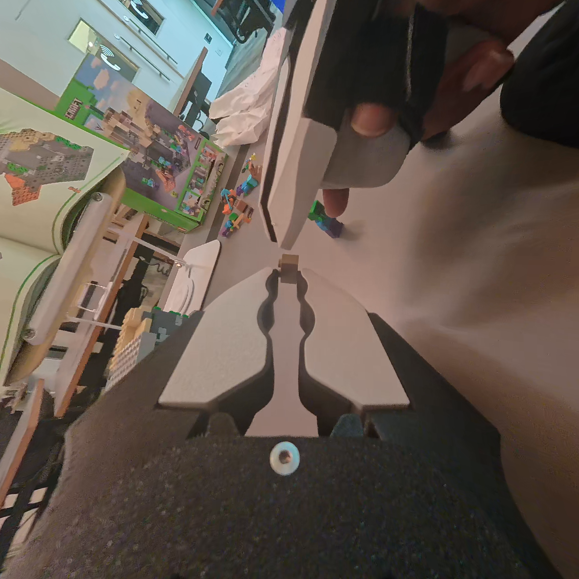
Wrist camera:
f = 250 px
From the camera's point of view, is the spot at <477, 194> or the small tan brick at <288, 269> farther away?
the spot at <477, 194>
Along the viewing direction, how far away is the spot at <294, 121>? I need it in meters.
0.093 m
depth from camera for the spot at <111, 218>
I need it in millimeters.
358 mm
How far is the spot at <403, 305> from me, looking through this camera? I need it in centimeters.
16.8 cm
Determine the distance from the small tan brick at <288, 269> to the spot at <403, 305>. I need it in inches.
3.5 in
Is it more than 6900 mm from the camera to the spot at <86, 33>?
no
